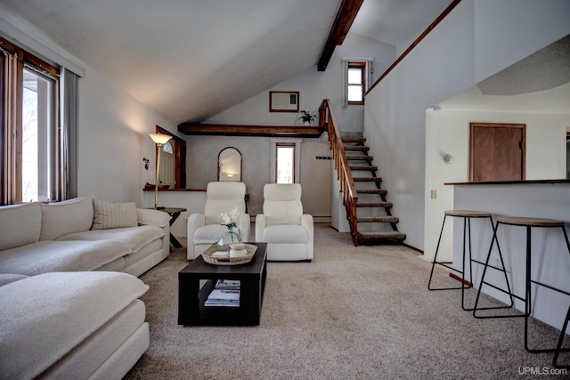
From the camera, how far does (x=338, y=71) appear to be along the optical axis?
7672 mm

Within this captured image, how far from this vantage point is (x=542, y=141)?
145 inches

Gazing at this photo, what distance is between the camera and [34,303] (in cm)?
102

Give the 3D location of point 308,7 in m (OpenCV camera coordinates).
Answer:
(0.40, -3.12, 4.59)

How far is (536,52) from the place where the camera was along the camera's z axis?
2.11 m

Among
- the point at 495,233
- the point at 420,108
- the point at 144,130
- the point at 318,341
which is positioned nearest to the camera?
the point at 318,341

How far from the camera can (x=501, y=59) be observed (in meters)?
2.44

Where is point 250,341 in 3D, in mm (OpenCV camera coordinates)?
(-215, 950, 1687)

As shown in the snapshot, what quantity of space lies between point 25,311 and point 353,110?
777cm

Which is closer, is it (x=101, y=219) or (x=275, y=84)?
(x=101, y=219)

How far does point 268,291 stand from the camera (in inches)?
97.4

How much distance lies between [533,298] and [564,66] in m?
1.98

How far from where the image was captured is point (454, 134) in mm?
3684

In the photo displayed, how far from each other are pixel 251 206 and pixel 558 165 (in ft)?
19.9

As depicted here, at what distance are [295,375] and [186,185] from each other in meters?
6.73

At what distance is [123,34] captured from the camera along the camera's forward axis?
306cm

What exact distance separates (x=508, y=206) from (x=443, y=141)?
1617mm

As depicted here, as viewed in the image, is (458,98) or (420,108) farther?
(420,108)

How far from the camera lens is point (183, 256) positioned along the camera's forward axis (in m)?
3.67

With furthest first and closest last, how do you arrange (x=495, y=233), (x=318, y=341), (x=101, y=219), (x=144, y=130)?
(x=144, y=130)
(x=101, y=219)
(x=495, y=233)
(x=318, y=341)

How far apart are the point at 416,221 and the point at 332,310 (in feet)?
8.44

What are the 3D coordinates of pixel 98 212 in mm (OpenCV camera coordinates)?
(-2094, 250, 3018)

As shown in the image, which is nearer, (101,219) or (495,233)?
(495,233)
